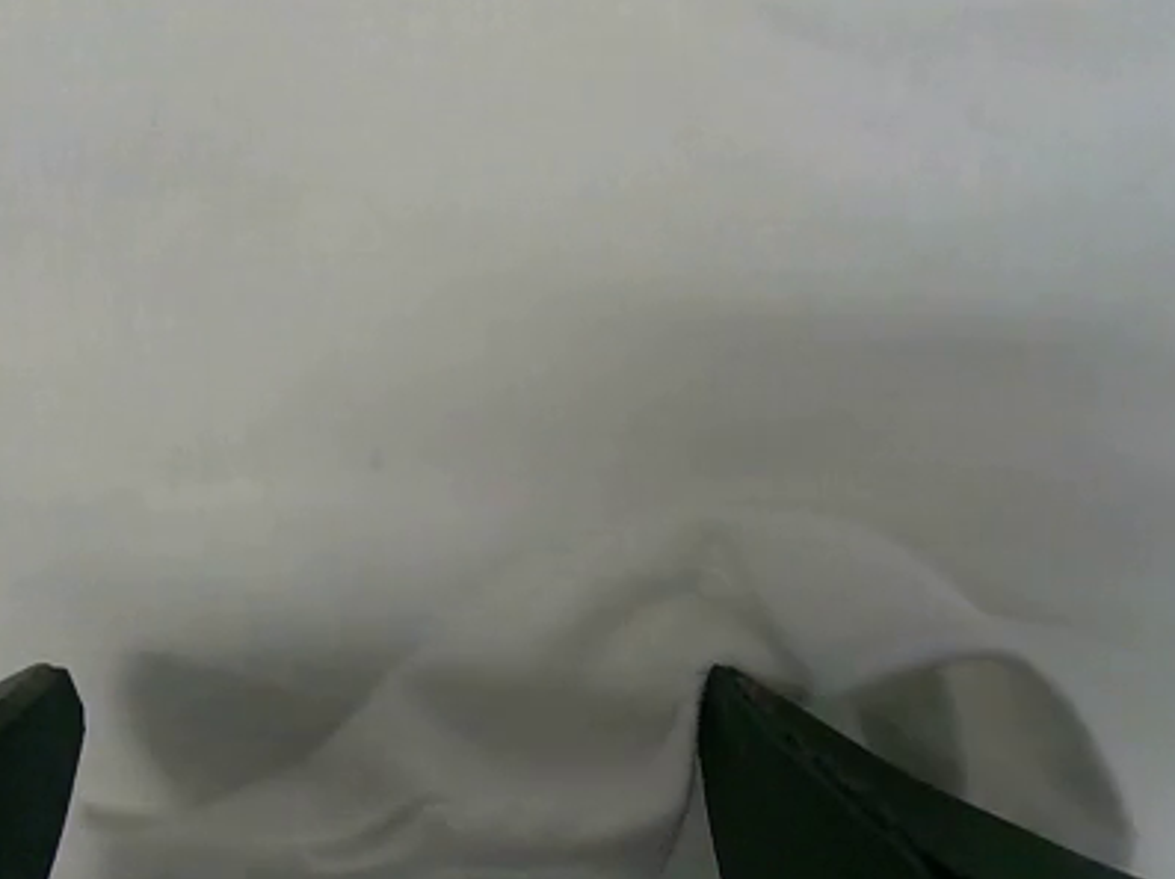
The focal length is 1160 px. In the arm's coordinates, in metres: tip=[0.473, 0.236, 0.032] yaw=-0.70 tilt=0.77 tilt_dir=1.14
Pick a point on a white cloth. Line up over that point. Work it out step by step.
White cloth: pixel (128, 264)
Spot straight below the gripper: (414, 675)
Error right in the picture ≈ -0.041 m
Error up in the picture ≈ 0.056 m
Picture right, in the arm's axes = (cos(yaw), sin(yaw)) = (cos(-0.70), sin(-0.70)) = (0.765, -0.644)
Picture up, in the arm's axes = (-sin(yaw), cos(yaw)) = (0.644, 0.765)
Move = error right × picture right + error up × picture up = -0.041 × (0.765, -0.644) + 0.056 × (0.644, 0.765) = (0.005, 0.069) m
New position = tip + move = (0.473, 0.236) + (0.005, 0.069) = (0.478, 0.305) m
Length of the move = √(0.005² + 0.069²) = 0.069 m
Already lined up (within 0.02 m)? 0.069 ≥ 0.02, so no
